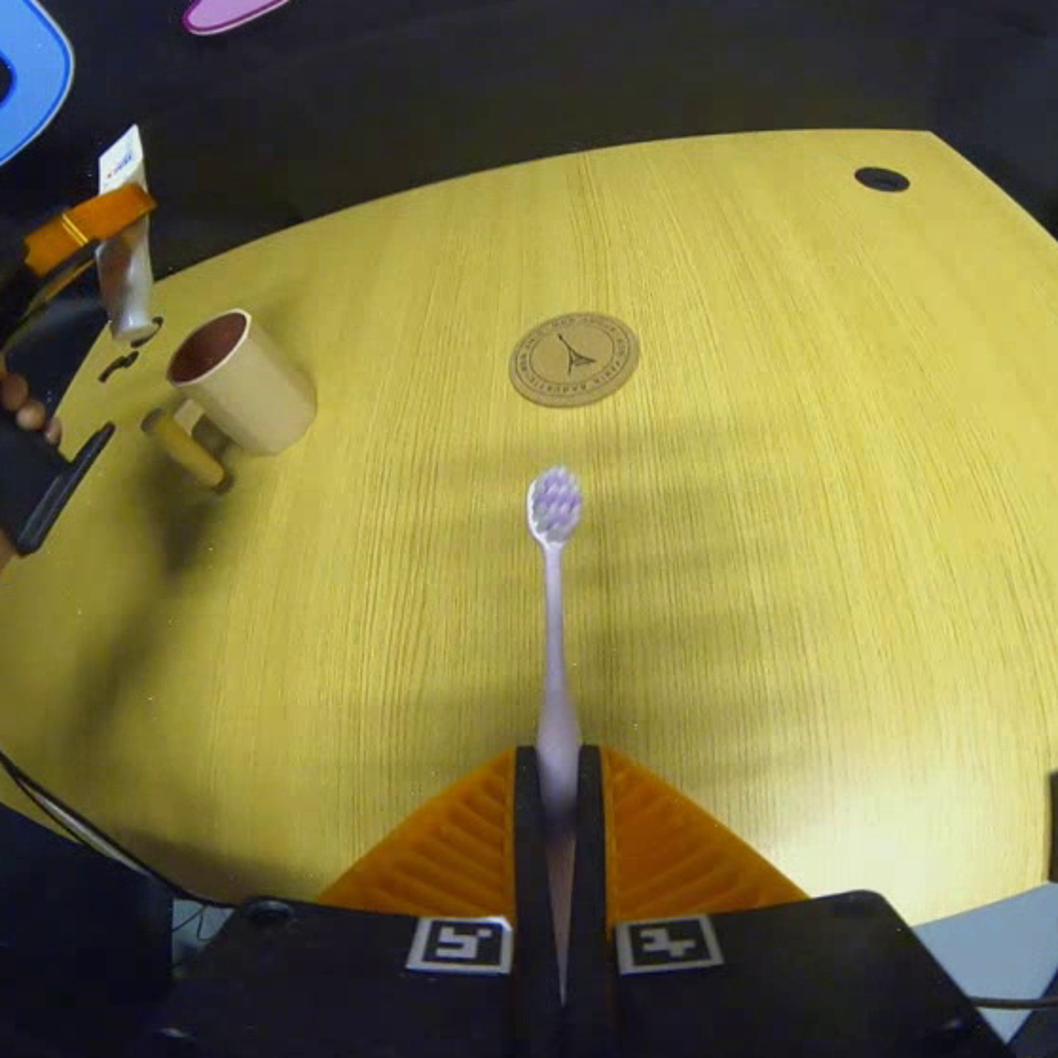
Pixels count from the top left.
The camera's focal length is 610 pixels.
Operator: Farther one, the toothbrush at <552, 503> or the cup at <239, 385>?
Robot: cup
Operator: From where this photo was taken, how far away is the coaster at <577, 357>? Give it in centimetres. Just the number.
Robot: 40.1
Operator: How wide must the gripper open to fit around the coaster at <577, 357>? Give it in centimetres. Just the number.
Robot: 8.6
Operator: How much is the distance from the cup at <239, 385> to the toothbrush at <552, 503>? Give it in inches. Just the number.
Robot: 11.0
